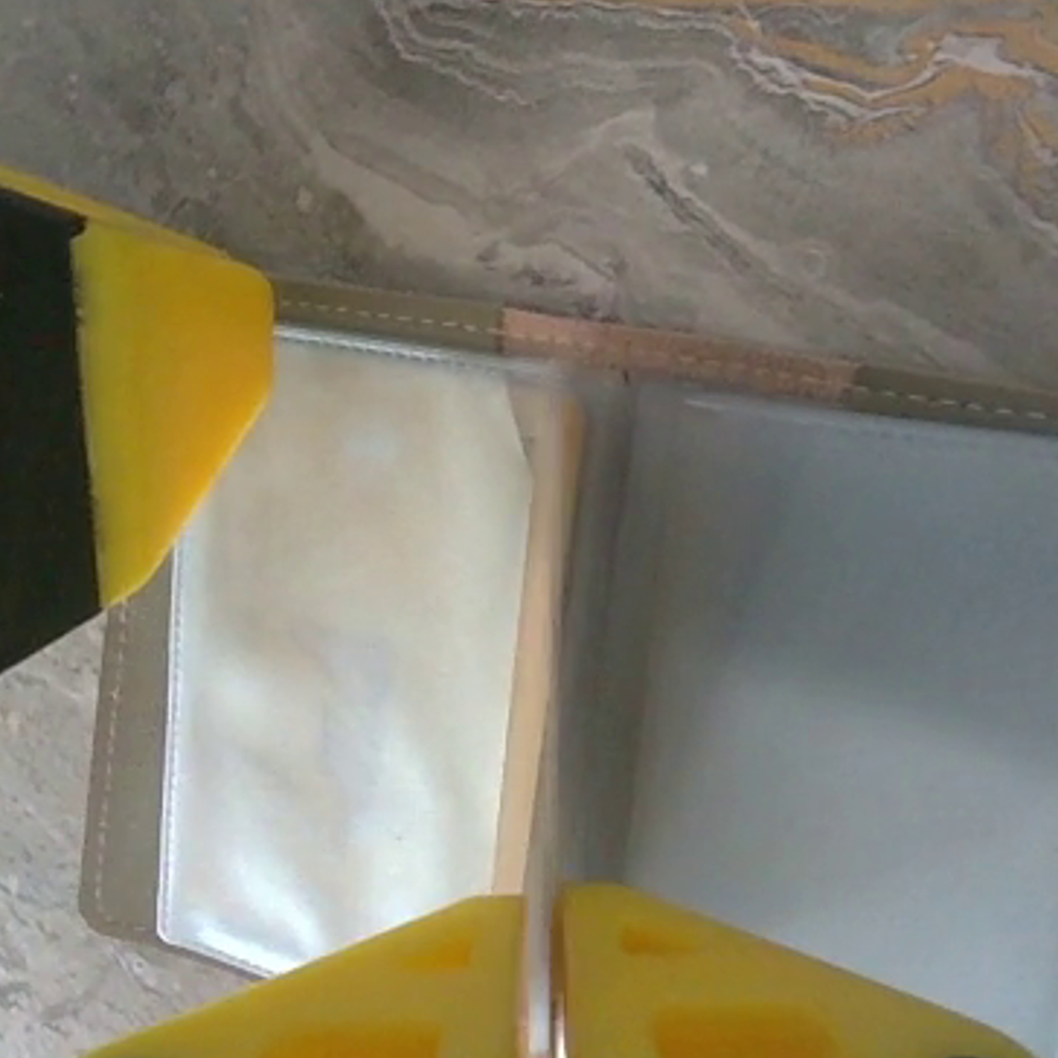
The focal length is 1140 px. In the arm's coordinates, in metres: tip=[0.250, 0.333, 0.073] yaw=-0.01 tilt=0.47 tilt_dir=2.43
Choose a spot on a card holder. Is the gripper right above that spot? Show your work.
Card holder: at (978, 690)
Where the gripper would land: (700, 733)
Gap right in the image ≈ 0.032 m
Gap up in the image ≈ 0.008 m
Image right, in the arm's axes = (cos(yaw), sin(yaw)) = (cos(-0.01), sin(-0.01)) = (1.000, -0.010)
Image up, in the arm's axes = (-sin(yaw), cos(yaw)) = (0.010, 1.000)
Move = gap right × image right + gap up × image up = 0.032 × (1.000, -0.010) + 0.008 × (0.010, 1.000) = (0.032, 0.008) m
Goal = tip + move = (0.250, 0.333) + (0.032, 0.008) = (0.282, 0.341) m
Length of the move = √(0.032² + 0.008²) = 0.033 m
Lined up (within 0.02 m)? 0.033 ≥ 0.02, so no
